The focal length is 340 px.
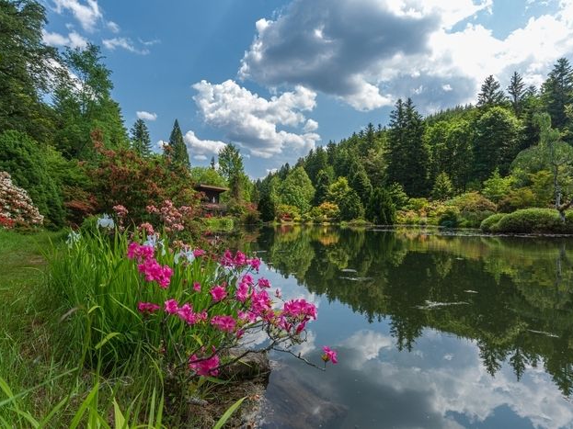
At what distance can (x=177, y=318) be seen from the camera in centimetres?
209

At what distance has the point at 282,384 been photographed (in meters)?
2.67

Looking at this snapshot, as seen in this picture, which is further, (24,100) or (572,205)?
(572,205)

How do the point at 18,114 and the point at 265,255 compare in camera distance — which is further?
the point at 18,114

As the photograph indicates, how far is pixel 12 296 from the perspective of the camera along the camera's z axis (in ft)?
8.43

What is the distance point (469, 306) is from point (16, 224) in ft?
30.1

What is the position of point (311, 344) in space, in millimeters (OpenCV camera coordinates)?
(251, 1333, 3551)

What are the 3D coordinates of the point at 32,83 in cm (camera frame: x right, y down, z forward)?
(-959, -497, 1260)

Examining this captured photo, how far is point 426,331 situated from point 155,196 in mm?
5688

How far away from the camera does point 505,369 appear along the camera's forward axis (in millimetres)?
3092

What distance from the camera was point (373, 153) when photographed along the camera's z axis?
47.2 m

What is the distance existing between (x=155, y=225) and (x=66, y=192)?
16.4 feet

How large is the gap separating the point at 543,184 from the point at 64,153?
29.5 meters

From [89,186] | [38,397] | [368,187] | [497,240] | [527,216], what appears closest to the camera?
[38,397]

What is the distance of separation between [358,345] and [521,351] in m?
1.55

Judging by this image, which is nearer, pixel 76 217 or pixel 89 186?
pixel 89 186

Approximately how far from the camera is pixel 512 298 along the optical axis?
528 centimetres

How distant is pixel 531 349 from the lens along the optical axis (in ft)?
11.4

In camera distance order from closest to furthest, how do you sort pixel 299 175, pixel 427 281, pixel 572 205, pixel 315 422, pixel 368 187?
pixel 315 422 → pixel 427 281 → pixel 572 205 → pixel 368 187 → pixel 299 175

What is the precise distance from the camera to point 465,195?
30194mm

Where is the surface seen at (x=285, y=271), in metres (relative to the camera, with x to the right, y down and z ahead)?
(-0.03, 1.24, 7.48)

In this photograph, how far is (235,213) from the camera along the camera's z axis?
3208 cm

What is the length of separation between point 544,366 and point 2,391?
3919 mm
